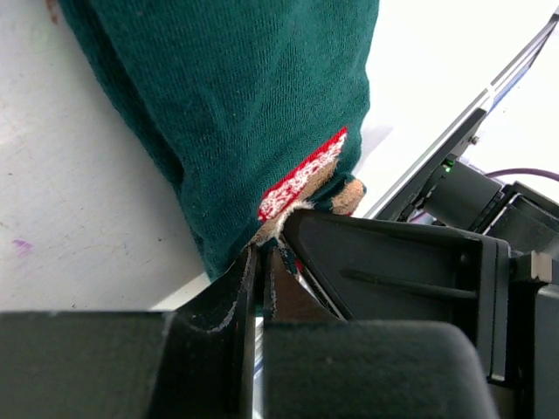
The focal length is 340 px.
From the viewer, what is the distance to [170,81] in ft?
0.23

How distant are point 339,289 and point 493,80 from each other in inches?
13.92

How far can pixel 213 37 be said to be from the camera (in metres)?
0.07

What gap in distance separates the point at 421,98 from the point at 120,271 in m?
0.20

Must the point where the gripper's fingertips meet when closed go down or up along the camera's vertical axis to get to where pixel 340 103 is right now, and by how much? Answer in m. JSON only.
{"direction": "up", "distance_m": 0.055}

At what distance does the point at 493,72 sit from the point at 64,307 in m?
0.40

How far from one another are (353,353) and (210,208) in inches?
3.02

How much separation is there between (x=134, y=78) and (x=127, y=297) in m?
0.07

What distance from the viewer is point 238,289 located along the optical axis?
9.3 cm

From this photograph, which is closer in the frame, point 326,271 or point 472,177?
point 326,271

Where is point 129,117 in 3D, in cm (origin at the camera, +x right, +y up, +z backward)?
(-3.1, 2.0, -7.1)

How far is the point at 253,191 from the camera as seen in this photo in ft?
0.36

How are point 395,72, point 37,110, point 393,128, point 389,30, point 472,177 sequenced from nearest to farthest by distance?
1. point 37,110
2. point 389,30
3. point 395,72
4. point 393,128
5. point 472,177

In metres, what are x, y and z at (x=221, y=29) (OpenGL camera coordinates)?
(-0.011, 0.037, -0.068)

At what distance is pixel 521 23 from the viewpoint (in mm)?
301

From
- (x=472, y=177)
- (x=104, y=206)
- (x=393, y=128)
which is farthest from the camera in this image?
(x=472, y=177)

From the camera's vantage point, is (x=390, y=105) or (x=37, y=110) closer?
(x=37, y=110)

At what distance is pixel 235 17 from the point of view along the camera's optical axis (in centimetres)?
6.8

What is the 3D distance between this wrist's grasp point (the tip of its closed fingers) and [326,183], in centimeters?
4.0

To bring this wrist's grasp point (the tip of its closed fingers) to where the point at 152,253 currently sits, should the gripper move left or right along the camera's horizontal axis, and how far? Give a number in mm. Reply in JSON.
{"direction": "left", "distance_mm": 33}

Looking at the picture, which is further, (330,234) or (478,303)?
(330,234)

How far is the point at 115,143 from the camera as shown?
75 millimetres

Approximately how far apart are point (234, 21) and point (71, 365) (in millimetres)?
66

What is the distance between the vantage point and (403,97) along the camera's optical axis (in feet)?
0.62

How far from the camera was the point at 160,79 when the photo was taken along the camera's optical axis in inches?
2.67

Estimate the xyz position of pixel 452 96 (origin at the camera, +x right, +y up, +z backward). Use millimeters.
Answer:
(140, 93, -272)

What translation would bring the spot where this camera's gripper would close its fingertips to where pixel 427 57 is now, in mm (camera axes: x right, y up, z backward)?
(85, 100, -31)
